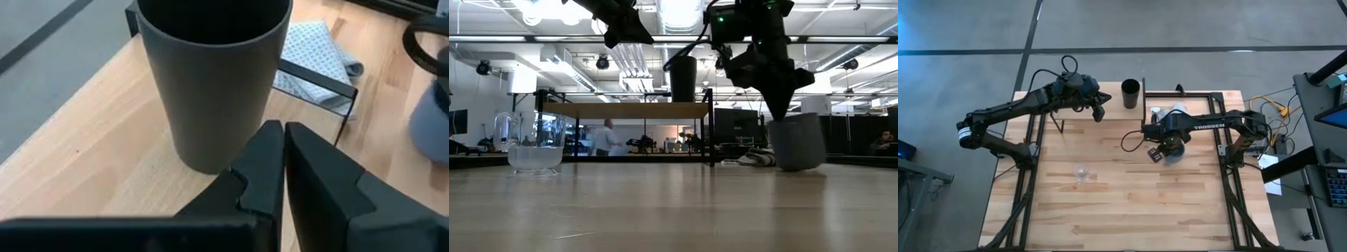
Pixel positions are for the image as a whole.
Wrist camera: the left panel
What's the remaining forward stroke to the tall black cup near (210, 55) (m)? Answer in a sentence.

Along where the gripper points, the separation between its tips and the tall black cup near (210, 55) is 0.075 m.

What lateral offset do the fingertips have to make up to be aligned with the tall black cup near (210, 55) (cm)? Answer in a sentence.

The off-center distance of the tall black cup near (210, 55) from the gripper centerline is 2.8 cm to the left.

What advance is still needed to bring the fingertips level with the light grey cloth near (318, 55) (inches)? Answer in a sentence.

The gripper's remaining advance to be level with the light grey cloth near (318, 55) is 14.9 in.

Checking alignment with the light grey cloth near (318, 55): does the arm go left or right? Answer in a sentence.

From the hand's current position, the light grey cloth near (318, 55) is to the right.

